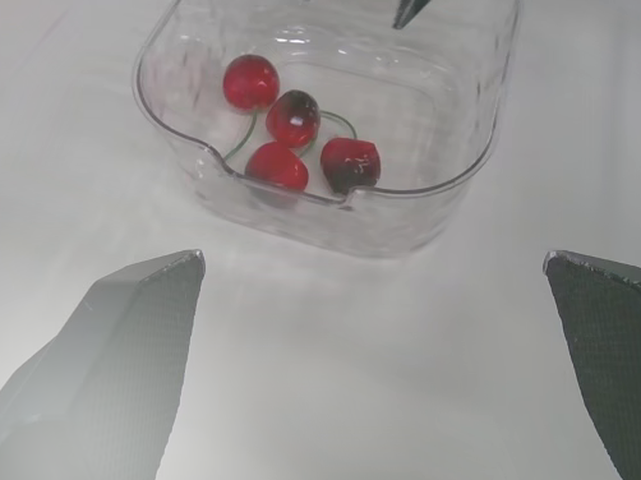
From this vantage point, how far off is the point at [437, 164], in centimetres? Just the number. 27.4
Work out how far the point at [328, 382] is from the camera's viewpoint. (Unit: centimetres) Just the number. 22.0
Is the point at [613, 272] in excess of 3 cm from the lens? yes
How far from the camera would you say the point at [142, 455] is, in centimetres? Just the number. 7.1
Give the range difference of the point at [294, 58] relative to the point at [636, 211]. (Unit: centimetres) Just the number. 4.3
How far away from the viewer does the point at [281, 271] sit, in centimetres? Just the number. 24.6
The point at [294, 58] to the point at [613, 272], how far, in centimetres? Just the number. 26.1
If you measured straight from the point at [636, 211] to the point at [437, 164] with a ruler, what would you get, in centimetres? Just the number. 10.9
